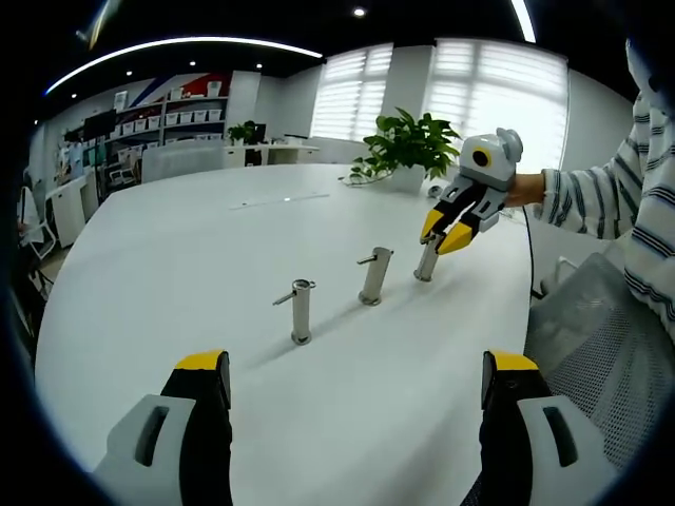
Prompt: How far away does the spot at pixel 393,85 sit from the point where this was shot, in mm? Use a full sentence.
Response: The distance from the camera to the spot at pixel 393,85 is 2376mm.

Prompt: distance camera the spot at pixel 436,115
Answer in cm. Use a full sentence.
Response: The camera is separated from the spot at pixel 436,115 by 216.4cm.

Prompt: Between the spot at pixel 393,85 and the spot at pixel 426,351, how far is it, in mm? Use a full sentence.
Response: In the real scene, the spot at pixel 426,351 and the spot at pixel 393,85 are separated by 3322mm, point to point.

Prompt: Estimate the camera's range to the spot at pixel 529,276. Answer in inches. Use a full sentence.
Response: The z-distance from the camera to the spot at pixel 529,276 is 15.7in.

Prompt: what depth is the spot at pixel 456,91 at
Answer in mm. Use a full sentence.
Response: Along the camera's viewing axis, the spot at pixel 456,91 is 1867mm out.

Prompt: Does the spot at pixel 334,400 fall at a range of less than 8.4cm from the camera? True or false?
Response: false

